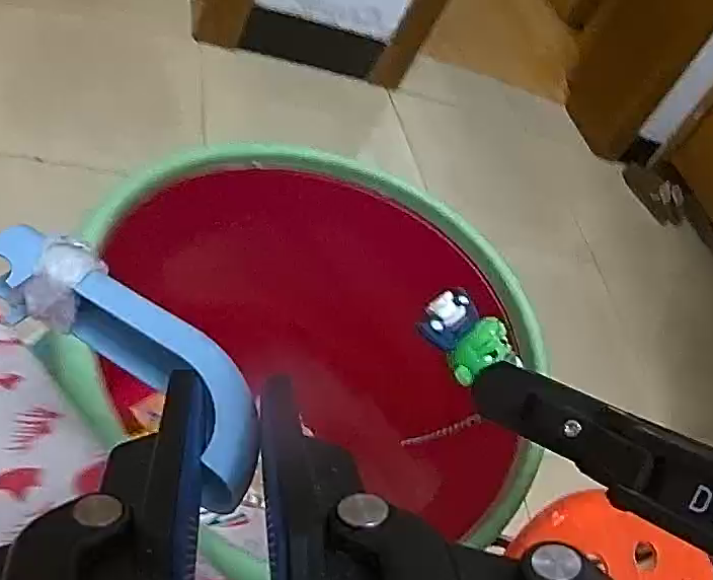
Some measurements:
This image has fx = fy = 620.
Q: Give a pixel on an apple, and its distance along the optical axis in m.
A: I'd need a view that shows the apple, and this one doesn't.
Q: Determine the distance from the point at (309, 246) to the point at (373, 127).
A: Roughly 1.07 m in a straight line.
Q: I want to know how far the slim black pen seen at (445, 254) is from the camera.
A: I don't see a slim black pen.
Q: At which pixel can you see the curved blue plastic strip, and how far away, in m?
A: (142, 339), 0.12 m
